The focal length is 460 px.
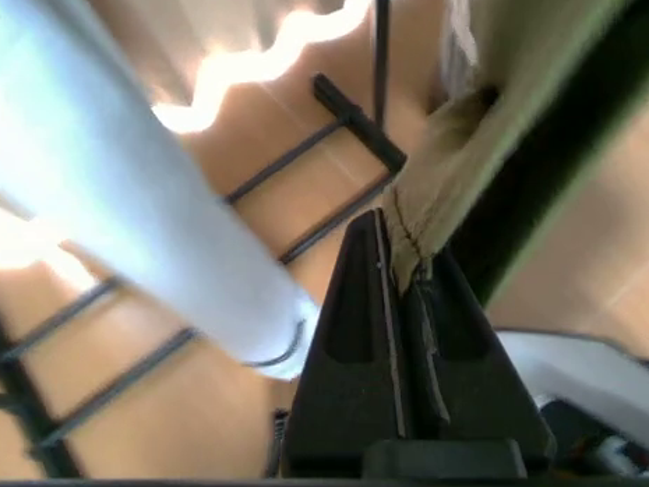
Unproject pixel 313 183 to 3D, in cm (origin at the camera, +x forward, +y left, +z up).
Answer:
(84.7, 2.0, 11.1)

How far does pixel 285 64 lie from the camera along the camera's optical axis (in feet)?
3.073

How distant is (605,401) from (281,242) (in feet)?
1.783

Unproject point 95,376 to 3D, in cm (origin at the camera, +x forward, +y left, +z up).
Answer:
(74.5, 36.4, -21.2)

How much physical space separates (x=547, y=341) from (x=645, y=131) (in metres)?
0.636

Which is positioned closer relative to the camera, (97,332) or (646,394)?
(646,394)

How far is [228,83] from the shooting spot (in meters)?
0.906

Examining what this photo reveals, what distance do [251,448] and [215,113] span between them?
0.617 meters

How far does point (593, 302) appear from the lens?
748 mm

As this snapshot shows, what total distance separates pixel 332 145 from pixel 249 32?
0.254 metres

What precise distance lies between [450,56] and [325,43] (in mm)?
371

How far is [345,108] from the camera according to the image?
87.2 centimetres

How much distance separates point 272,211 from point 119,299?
0.298m

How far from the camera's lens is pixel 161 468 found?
0.691m

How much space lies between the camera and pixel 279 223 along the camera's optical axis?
2.708 ft

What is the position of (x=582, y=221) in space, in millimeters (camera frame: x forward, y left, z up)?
(799, -472, 41)

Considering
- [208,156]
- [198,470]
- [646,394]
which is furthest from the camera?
[208,156]

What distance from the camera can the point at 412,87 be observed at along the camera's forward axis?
0.906m

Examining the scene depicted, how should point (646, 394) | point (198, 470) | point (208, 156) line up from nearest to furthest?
1. point (646, 394)
2. point (198, 470)
3. point (208, 156)

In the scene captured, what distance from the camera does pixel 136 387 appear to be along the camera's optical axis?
73.2cm

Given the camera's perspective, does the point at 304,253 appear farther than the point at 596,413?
Yes

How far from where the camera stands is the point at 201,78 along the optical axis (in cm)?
86.5

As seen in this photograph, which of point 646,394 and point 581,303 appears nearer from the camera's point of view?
point 646,394
